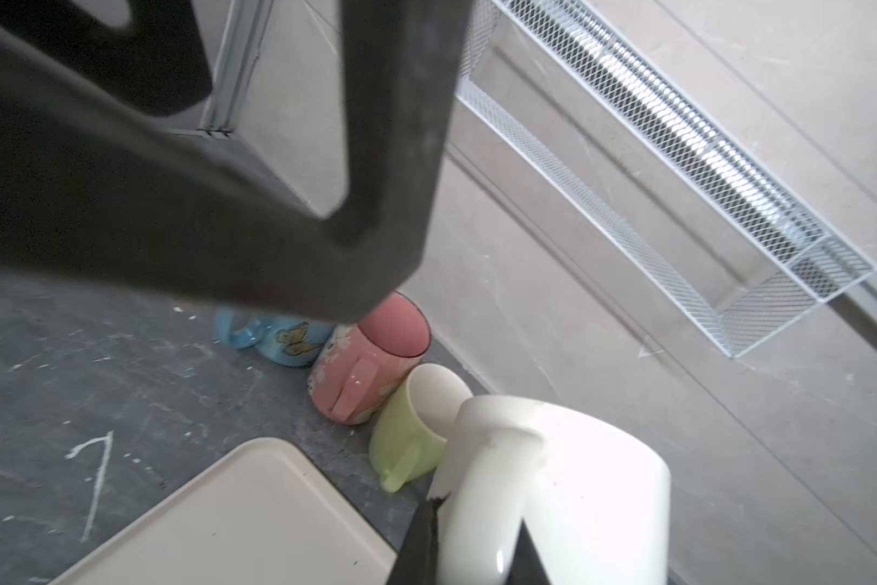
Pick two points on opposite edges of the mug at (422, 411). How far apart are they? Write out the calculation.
Physical size ≈ 12.0 cm
Endpoints: (385, 489), (444, 367)
Size in the image = √((444 − 385)² + (489 − 367)²) = 136 px
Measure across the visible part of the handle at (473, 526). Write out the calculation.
Physical size ≈ 1.5 cm
Endpoints: (440, 517), (516, 539)
Size in the image = √((516 − 440)² + (539 − 517)²) = 79 px
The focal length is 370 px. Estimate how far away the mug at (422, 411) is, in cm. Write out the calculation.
Distance = focal length × physical size ÷ size in the image = 370 × 12.0 ÷ 136 = 32.6 cm
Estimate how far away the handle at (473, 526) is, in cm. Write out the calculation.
Distance = focal length × physical size ÷ size in the image = 370 × 1.5 ÷ 79 = 7.0 cm
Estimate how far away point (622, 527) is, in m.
0.09
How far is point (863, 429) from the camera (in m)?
0.45
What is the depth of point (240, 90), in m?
0.61
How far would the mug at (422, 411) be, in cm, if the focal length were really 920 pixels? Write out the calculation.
Distance = focal length × physical size ÷ size in the image = 920 × 12.0 ÷ 136 = 81.2 cm
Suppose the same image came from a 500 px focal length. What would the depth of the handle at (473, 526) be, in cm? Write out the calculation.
Distance = focal length × physical size ÷ size in the image = 500 × 1.5 ÷ 79 = 9.5 cm
